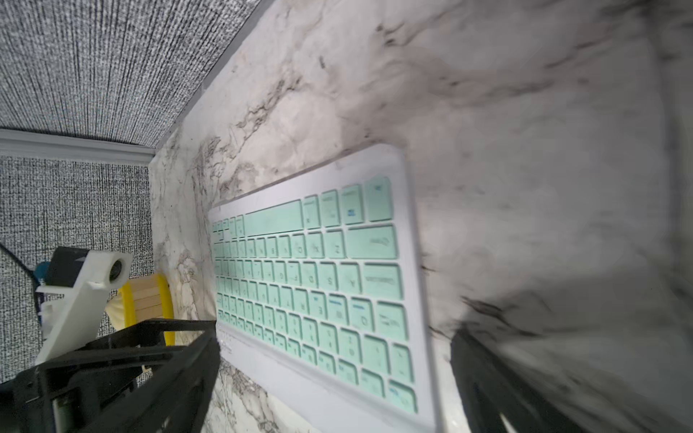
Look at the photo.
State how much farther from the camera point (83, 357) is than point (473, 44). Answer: Around 8.9 cm.
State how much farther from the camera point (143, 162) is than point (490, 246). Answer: Around 48.6 cm.
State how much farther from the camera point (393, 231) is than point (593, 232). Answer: Around 4.0 cm.
